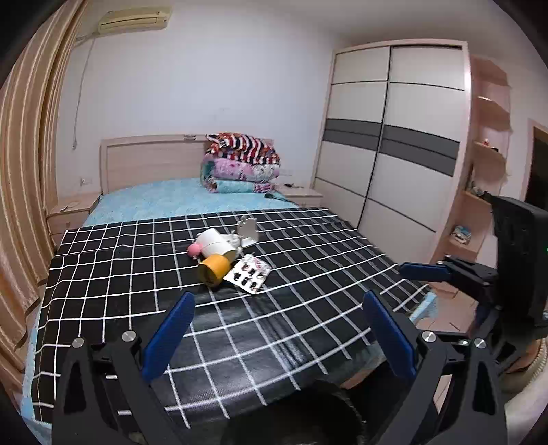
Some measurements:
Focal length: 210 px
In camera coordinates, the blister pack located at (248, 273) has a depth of 0.38 metres.
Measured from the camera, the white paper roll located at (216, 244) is 0.41 metres away.
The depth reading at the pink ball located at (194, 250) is 0.40 metres.
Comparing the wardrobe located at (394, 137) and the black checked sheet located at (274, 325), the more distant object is the wardrobe.
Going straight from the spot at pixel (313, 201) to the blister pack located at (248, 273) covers 2.00 metres.
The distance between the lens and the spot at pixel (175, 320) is 0.08 metres.
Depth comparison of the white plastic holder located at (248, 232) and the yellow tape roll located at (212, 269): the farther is the white plastic holder.
